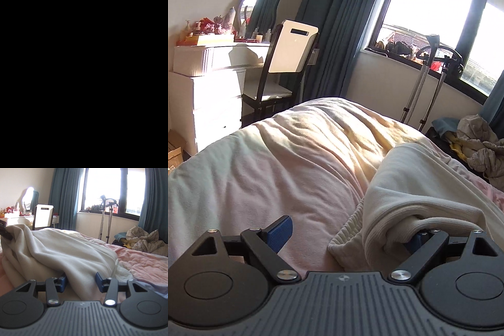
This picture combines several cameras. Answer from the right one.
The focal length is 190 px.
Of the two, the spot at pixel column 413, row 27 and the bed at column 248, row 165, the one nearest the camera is the bed at column 248, row 165.
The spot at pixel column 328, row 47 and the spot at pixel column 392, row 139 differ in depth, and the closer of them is the spot at pixel column 392, row 139.
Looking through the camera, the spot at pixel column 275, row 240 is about 0.110 m away.
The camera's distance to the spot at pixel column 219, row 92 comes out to 0.799 m.
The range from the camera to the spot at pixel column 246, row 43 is 0.781 m.
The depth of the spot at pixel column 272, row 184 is 0.232 m.
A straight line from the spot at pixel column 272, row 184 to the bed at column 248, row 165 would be 0.049 m long.
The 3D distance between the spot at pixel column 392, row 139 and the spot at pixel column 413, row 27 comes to 1.631 m.
